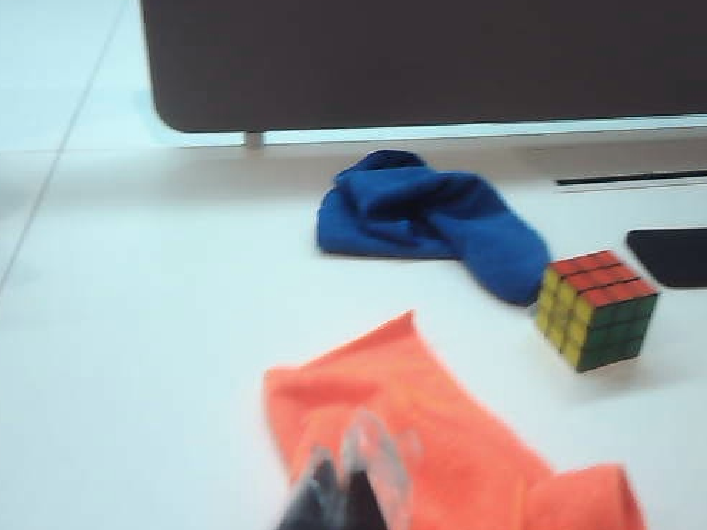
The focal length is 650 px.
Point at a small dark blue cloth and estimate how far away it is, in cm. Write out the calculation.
Position in the image: (392, 206)
Edges: (329, 191), (547, 252)
Size in pixels = √((547 - 329)² + (252 - 191)²) = 226 px
True size ≈ 21.3 cm
Distance = focal length · true size / size in pixels = 650 · 21.3 / 226 = 61.3 cm
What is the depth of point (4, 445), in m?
0.38
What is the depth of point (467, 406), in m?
0.42
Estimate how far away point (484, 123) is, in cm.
78.9
